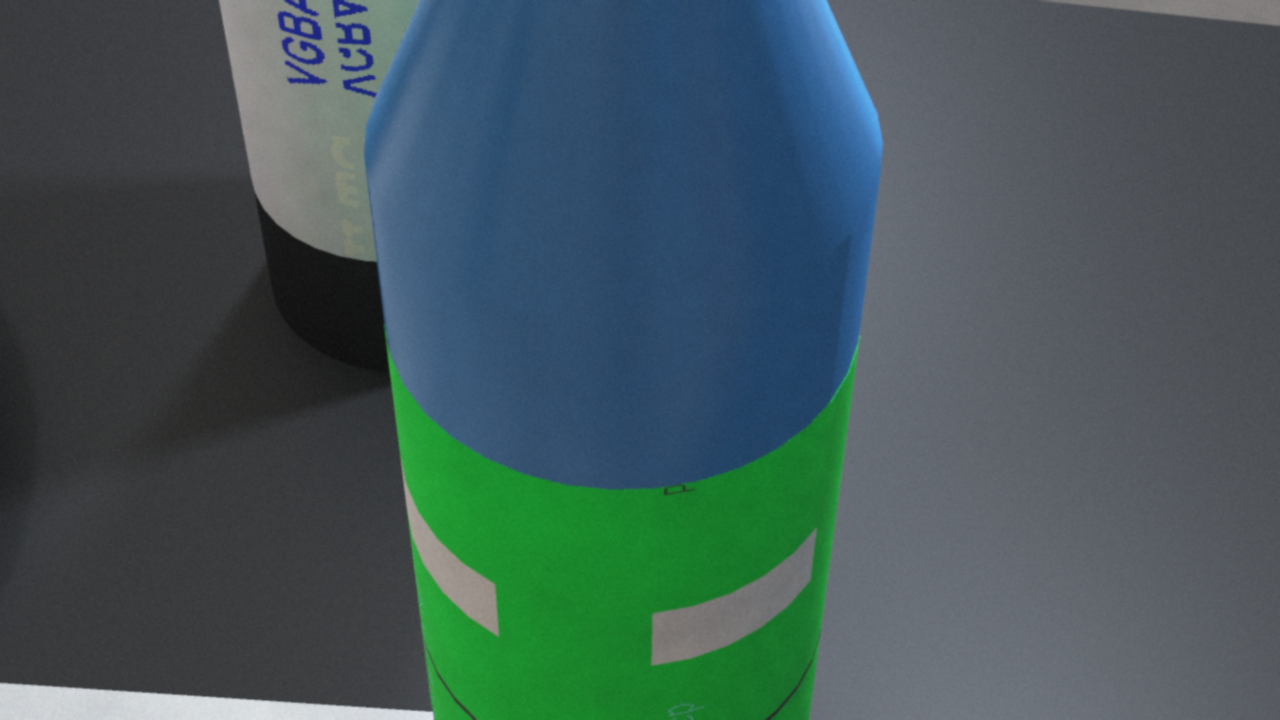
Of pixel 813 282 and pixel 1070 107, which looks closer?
pixel 813 282

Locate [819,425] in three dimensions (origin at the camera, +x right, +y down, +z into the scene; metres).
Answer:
(0.028, 0.010, 0.311)

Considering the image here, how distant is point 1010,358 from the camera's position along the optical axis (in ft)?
1.71

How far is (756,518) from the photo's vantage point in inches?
12.34

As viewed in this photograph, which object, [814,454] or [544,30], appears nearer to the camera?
[544,30]

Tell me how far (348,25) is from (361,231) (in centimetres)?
6.2

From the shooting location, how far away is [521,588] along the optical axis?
322 millimetres

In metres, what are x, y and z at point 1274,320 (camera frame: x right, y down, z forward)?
(0.167, -0.010, 0.530)

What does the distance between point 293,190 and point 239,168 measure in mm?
94

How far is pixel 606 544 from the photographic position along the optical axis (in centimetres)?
30.8

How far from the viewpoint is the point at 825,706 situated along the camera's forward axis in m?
0.45

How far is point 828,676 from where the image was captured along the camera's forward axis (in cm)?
45.5

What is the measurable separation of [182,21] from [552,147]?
0.38 meters

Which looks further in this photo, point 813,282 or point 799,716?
point 799,716

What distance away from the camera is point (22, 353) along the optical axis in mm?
519

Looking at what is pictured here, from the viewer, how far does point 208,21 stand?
0.61 metres

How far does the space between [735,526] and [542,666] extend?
47mm

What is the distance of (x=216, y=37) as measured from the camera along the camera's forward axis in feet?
1.98

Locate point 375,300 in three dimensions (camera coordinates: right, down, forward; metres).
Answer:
(-0.065, -0.015, 0.496)

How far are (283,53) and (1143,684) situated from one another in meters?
0.24

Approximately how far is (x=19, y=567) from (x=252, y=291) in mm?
100

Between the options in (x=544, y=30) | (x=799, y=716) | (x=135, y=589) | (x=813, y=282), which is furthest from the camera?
(x=135, y=589)

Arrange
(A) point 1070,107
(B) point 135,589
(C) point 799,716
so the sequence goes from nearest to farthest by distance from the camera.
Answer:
1. (C) point 799,716
2. (B) point 135,589
3. (A) point 1070,107
